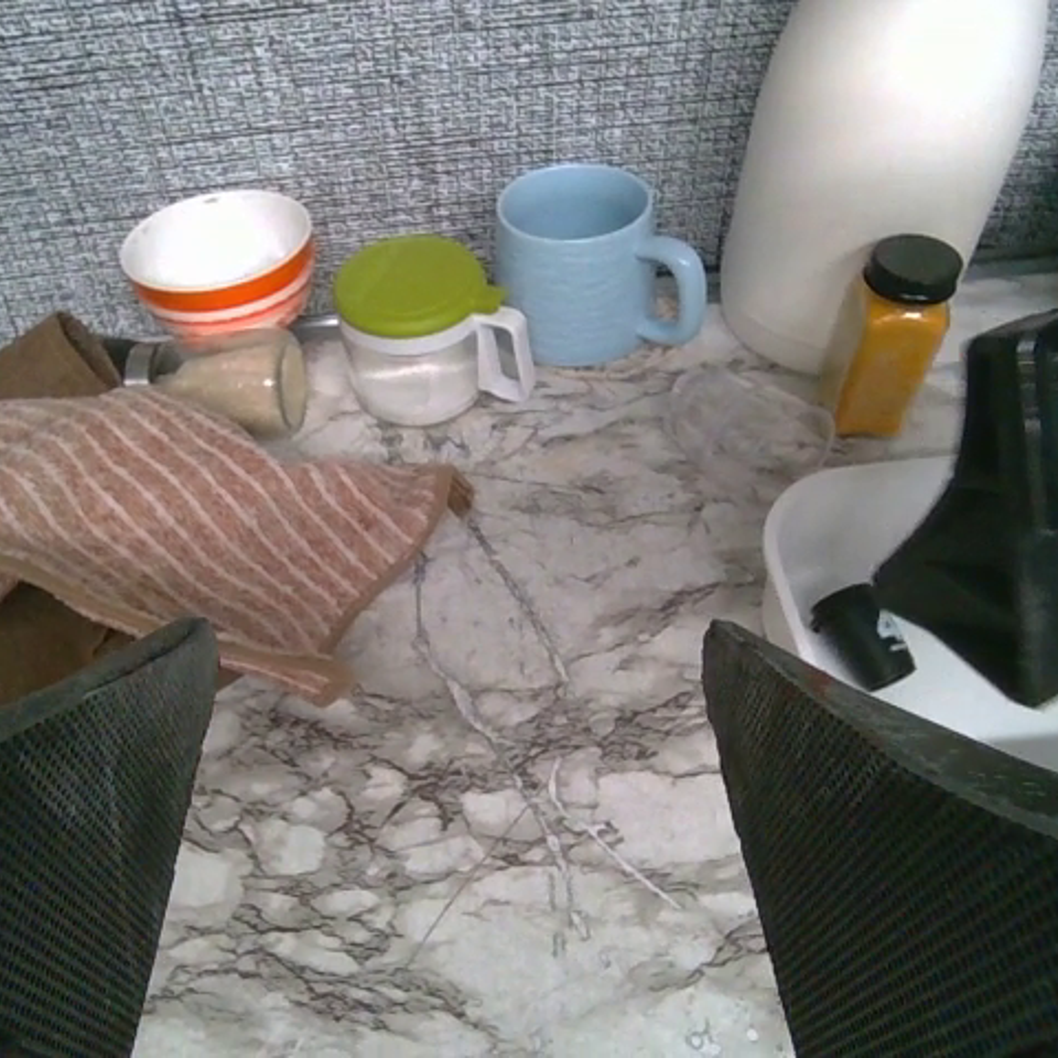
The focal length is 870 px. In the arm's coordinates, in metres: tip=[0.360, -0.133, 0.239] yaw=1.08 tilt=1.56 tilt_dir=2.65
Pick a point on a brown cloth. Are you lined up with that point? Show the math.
Brown cloth: at (128, 501)
Going straight down, the gripper lands at: (478, 964)
Error right in the picture ≈ -0.140 m
Error up in the picture ≈ 0.155 m
Picture right, in the arm's axes = (cos(yaw), sin(yaw)) = (cos(1.08), sin(1.08)) = (0.471, 0.882)
Picture up, in the arm's axes = (-sin(yaw), cos(yaw)) = (-0.882, 0.471)
Move = error right * picture right + error up * picture up = -0.140 * (0.471, 0.882) + 0.155 * (-0.882, 0.471) = (-0.203, -0.050) m
Goal = tip + move = (0.360, -0.133) + (-0.203, -0.050) = (0.157, -0.183) m
Length of the move = sqrt((-0.203)^2 + (-0.050)^2) = 0.209 m
Lined up (within 0.02 m)? 0.209 >= 0.02, so no
